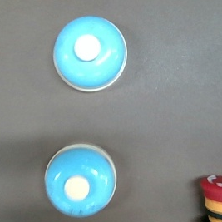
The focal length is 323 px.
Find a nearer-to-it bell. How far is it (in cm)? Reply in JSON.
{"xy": [81, 180], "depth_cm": 26.1}
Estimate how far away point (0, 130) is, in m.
0.30
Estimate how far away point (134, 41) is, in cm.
28.4
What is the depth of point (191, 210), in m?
0.29
